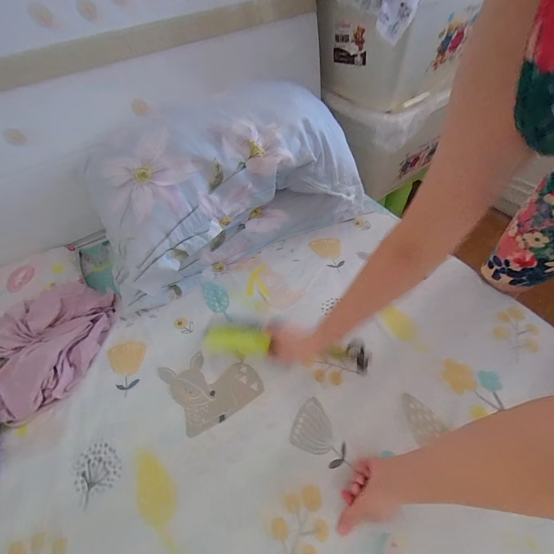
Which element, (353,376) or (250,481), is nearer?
(250,481)

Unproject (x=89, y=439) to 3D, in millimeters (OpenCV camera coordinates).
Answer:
(-356, 308, 508)

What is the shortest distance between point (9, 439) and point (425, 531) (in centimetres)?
75.1

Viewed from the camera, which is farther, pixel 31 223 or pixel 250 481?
pixel 31 223

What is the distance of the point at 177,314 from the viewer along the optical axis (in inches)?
25.66

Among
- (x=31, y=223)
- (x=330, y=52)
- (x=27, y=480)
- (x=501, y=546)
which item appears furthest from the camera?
(x=330, y=52)

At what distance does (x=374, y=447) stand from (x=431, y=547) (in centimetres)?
13.8

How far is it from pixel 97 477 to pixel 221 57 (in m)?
1.015

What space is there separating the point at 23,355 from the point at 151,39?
28.83 inches

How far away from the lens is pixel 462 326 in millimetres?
582

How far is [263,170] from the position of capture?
58.6 centimetres

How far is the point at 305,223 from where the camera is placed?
78.0cm

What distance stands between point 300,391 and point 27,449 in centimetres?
52.5

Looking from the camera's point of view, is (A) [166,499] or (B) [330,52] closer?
(A) [166,499]

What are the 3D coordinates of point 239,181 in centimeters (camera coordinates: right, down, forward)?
(-8.2, -20.8, 58.1)

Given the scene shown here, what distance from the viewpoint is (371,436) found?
1.607 feet

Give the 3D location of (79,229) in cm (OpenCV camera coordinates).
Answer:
(-57.0, -13.6, 77.0)

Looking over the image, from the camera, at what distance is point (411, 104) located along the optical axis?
0.827m

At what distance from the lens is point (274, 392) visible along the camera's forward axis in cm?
53.7

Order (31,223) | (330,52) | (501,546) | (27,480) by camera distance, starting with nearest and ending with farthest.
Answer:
(501,546) → (27,480) → (31,223) → (330,52)

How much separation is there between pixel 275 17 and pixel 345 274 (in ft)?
2.399

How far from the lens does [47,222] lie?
712 millimetres

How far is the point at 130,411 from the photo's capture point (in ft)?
1.746
